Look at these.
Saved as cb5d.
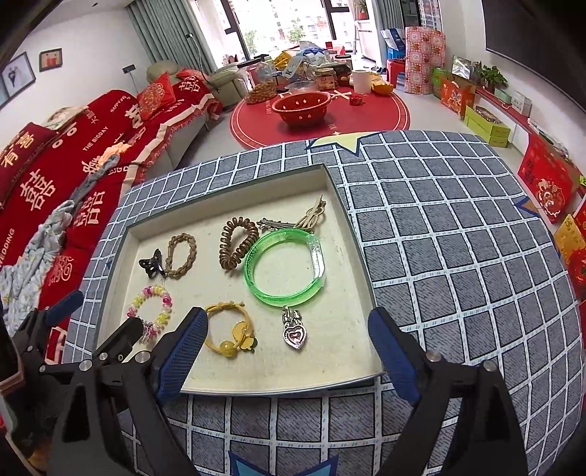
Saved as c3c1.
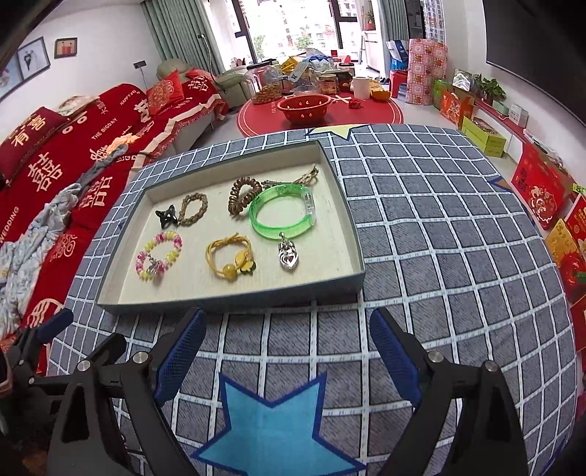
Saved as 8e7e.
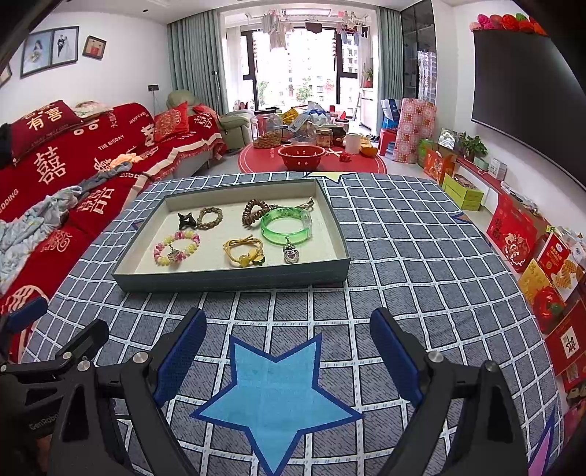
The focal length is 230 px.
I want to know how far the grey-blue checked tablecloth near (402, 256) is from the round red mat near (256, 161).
It's about 84.6 cm.
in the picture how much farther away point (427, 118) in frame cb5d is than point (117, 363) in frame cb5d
Looks like 116.7 cm.
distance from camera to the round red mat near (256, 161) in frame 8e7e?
Somewhere near 95.1 cm.
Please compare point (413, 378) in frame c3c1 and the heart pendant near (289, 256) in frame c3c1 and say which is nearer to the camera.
Point (413, 378) in frame c3c1, it seems.
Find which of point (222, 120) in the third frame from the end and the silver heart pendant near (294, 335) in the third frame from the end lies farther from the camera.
I think point (222, 120) in the third frame from the end.
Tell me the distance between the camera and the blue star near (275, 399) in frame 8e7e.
The camera is 15.3 cm from the blue star near (275, 399) in frame 8e7e.
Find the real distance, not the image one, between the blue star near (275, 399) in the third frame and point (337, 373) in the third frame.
Looks like 5.7 cm.
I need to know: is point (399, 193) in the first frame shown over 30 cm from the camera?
no
